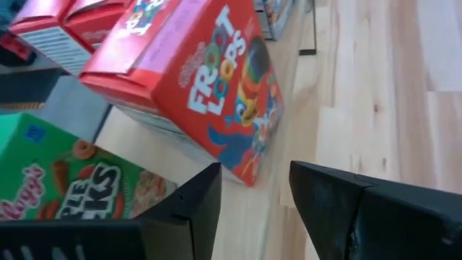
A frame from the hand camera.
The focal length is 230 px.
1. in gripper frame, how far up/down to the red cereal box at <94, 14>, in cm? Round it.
You'd move 7cm up.
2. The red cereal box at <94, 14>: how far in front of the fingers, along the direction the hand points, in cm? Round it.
About 3cm, forward only.
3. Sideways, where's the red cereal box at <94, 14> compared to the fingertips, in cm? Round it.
Maybe 8cm left.
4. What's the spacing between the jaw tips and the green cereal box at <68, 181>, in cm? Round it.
The gap is 10cm.
